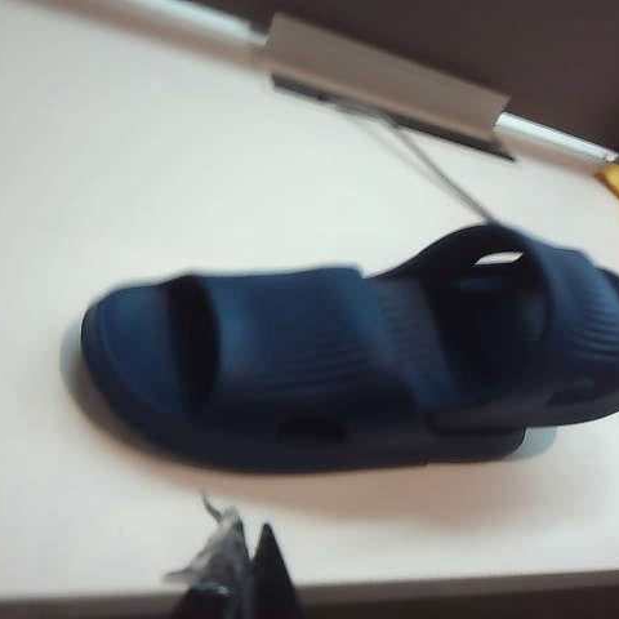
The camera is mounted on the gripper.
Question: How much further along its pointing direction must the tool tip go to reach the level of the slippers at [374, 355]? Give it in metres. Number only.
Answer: 0.178

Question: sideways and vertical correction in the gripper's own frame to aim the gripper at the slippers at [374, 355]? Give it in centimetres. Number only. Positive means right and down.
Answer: +4.1, +8.0

